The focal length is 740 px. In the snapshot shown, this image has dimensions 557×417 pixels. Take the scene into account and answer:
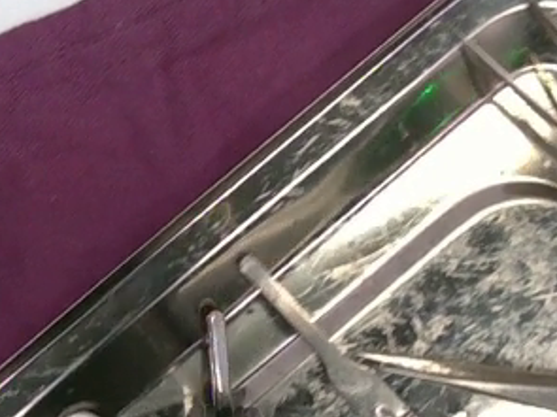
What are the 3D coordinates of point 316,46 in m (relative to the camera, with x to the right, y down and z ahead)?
(0.008, -0.033, 0.155)

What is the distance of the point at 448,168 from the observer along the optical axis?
0.156 meters

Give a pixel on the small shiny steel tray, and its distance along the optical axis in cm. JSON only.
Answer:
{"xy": [287, 174], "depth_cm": 15.2}

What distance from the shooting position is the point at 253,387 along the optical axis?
150mm

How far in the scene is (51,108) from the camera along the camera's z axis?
14.9 cm

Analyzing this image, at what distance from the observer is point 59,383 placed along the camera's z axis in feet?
0.477

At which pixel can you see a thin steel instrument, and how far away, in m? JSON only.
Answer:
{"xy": [216, 365], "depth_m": 0.147}

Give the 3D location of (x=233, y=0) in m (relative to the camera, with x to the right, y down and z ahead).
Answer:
(-0.009, -0.041, 0.154)

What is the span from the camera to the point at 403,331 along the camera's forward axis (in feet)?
0.502

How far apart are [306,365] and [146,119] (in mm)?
60

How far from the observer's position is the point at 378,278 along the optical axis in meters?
0.153

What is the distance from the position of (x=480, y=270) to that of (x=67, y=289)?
0.281 ft

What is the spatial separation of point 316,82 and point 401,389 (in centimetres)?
6.6

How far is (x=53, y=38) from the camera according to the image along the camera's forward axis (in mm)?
150

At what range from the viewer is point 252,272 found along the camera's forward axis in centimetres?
15.0

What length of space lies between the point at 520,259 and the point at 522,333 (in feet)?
0.052
